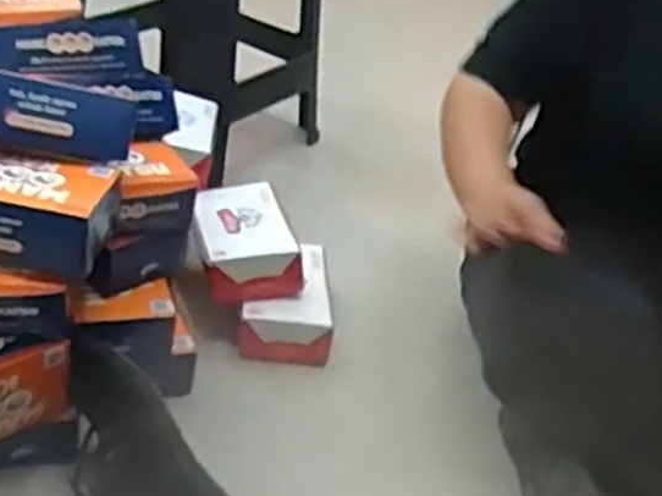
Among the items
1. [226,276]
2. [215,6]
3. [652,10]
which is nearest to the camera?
[652,10]

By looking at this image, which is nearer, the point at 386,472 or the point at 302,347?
the point at 386,472

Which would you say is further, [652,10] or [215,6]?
[215,6]

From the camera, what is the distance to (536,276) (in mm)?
1003

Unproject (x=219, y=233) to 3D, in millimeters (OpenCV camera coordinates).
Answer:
(-139, -18, 1118)

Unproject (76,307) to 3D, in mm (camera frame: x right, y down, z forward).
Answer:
(-265, 61, 925)

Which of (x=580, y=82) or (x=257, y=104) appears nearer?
(x=580, y=82)

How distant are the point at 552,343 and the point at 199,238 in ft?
1.413

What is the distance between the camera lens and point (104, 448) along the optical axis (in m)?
0.831

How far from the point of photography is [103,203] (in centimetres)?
81.0

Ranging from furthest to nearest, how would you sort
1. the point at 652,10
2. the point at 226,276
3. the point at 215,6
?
the point at 215,6
the point at 226,276
the point at 652,10

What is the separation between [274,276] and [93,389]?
281 millimetres

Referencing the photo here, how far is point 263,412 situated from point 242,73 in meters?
0.598

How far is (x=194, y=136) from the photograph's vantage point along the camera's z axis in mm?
1194

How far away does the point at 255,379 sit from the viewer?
1.102 meters

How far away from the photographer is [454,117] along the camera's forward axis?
101.6 centimetres

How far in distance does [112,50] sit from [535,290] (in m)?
0.535

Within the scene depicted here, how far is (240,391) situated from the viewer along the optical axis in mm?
1076

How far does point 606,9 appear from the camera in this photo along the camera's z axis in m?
0.998

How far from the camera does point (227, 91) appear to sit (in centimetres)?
140.8

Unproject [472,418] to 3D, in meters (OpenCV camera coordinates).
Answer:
(0.165, 0.201, 1.094)

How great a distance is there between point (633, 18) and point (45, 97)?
2.015 ft

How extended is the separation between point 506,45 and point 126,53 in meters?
0.431
